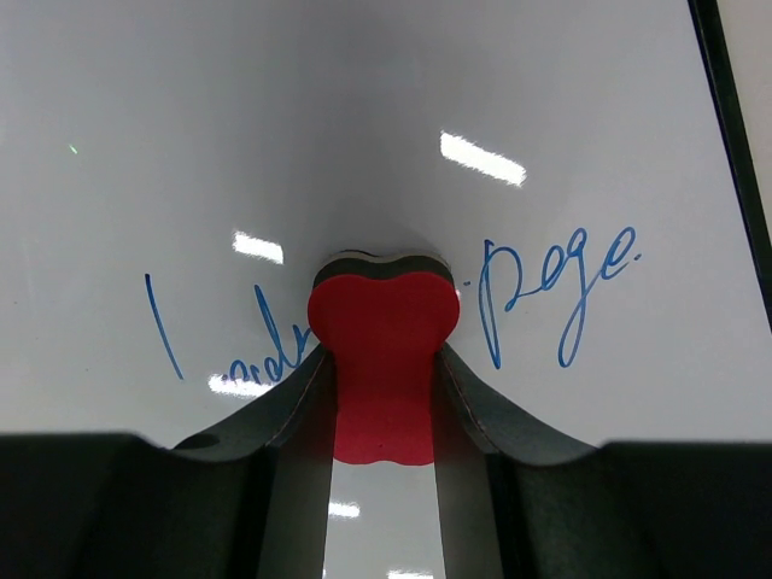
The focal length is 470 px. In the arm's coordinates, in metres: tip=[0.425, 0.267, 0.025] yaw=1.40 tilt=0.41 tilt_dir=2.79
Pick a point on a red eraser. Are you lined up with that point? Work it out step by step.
Red eraser: at (382, 363)
Where the gripper would land: (383, 351)
Error right in the image ≈ -0.002 m
Error up in the image ≈ 0.010 m, after correcting for the viewing angle (in raw pixels, the point is below the landing spot)
Image right, in the arm's axes = (cos(yaw), sin(yaw)) = (cos(1.40), sin(1.40)) = (0.170, 0.985)
Image up, in the arm's axes = (-sin(yaw), cos(yaw)) = (-0.985, 0.170)
Move = error right × image right + error up × image up = -0.002 × (0.170, 0.985) + 0.010 × (-0.985, 0.170) = (-0.010, 0.000) m
New position = tip + move = (0.425, 0.267) + (-0.010, 0.000) = (0.415, 0.267) m
Length of the move = √((-0.010)² + 0.000²) = 0.010 m
Lined up (within 0.02 m)? 0.010 < 0.02, so yes
